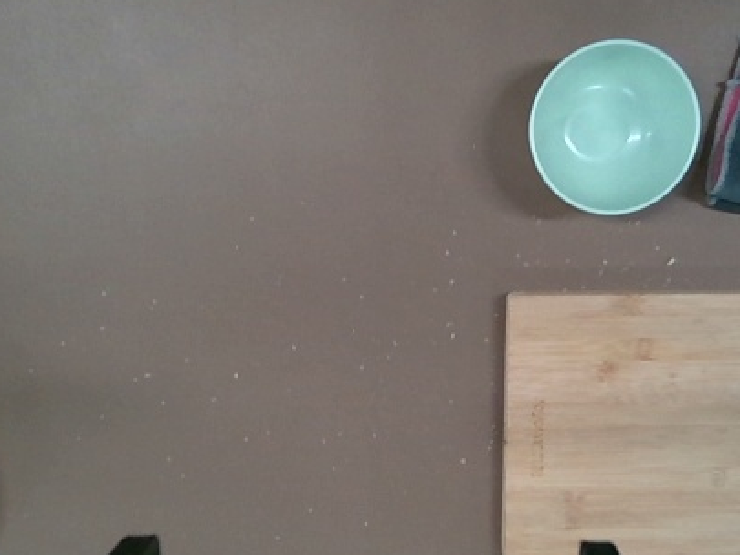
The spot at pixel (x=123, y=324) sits 0.599 meters from the camera.
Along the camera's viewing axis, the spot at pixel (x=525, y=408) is 0.564 meters out.
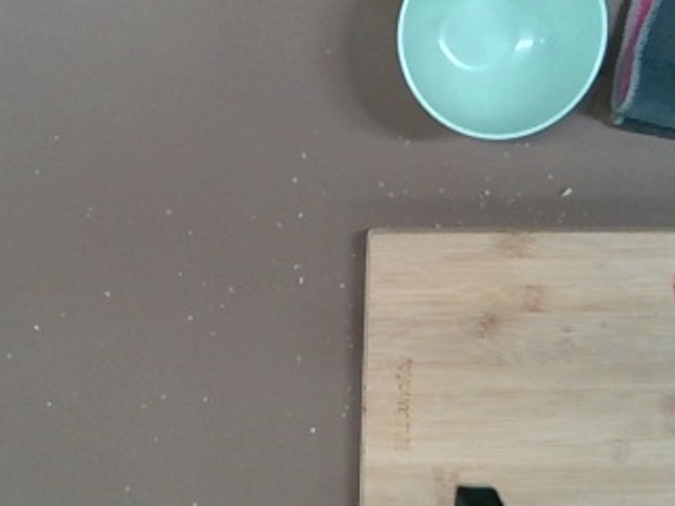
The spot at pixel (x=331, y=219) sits 0.543 meters from the camera.
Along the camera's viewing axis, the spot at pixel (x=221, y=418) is 0.576 meters out.
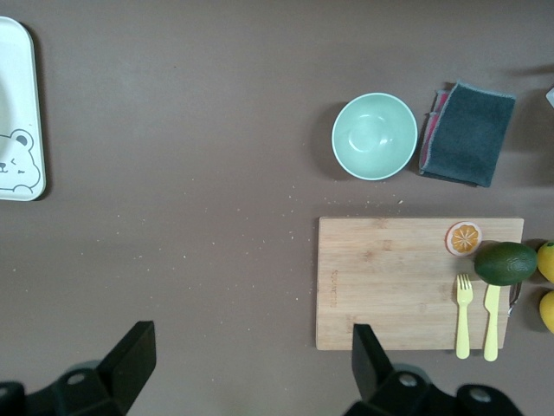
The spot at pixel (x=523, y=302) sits 0.576 meters from the camera.
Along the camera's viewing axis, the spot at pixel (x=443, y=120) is 0.498 meters out.
